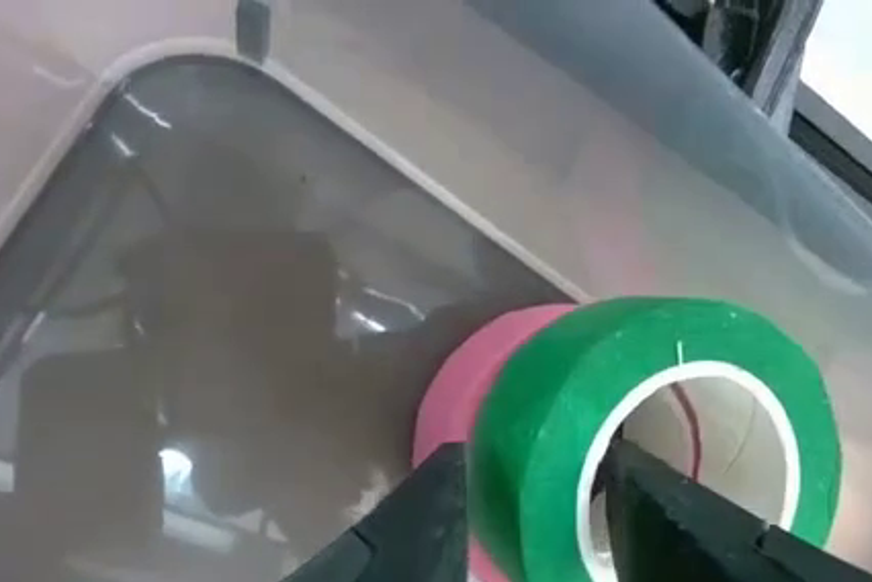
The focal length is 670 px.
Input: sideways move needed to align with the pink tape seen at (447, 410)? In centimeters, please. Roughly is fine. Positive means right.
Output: -2
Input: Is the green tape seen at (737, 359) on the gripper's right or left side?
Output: right
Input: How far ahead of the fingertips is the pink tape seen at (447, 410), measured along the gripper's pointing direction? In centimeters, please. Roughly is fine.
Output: 3
